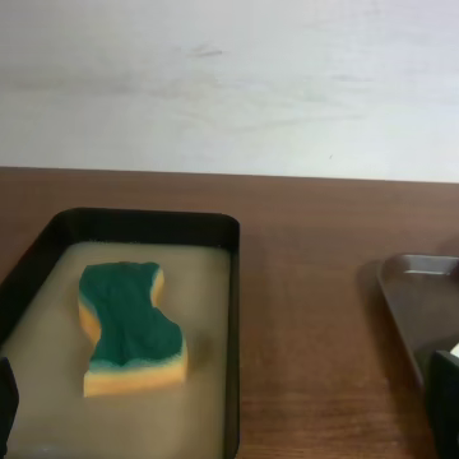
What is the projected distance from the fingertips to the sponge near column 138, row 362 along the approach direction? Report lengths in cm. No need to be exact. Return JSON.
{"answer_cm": 14}
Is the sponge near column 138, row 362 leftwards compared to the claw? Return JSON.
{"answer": true}
